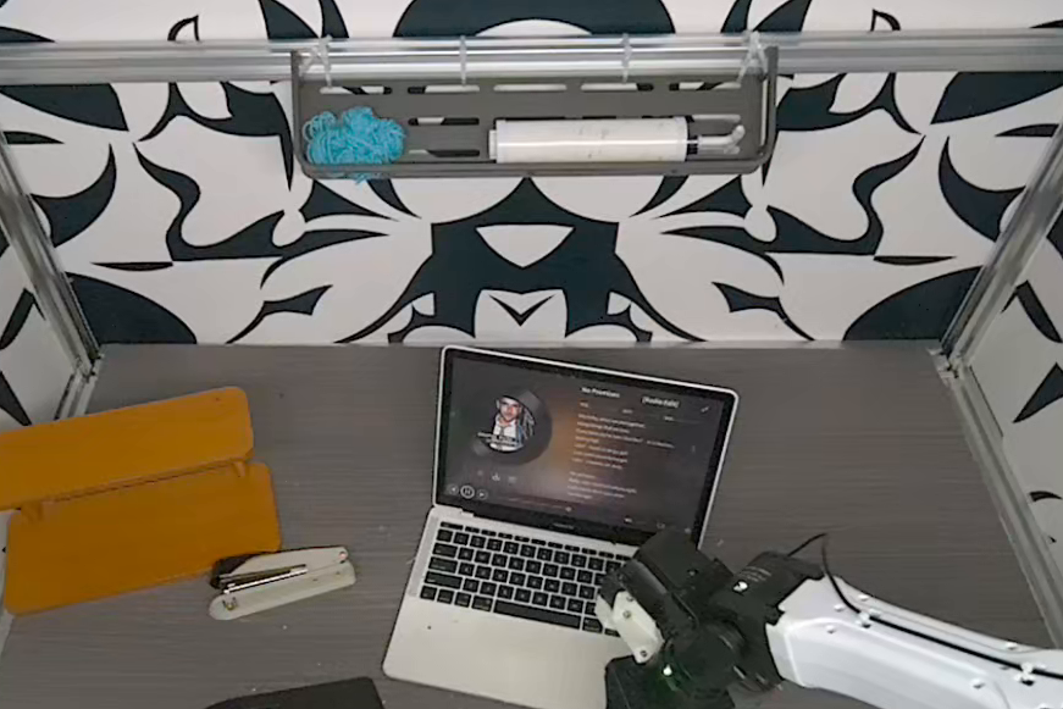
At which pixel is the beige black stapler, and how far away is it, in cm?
(245, 582), 97.7 cm
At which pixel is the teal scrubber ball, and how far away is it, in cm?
(356, 139), 92.0 cm
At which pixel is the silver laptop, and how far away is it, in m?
(548, 476), 0.999 m
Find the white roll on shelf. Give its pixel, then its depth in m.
(514, 139), 0.914 m
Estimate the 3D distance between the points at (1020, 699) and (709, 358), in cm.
79.6
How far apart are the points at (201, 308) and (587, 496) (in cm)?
57.1
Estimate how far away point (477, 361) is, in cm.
94.7
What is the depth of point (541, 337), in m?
1.239
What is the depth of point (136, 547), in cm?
101.5
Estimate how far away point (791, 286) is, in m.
1.191
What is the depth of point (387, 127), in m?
0.923
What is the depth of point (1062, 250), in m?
1.065
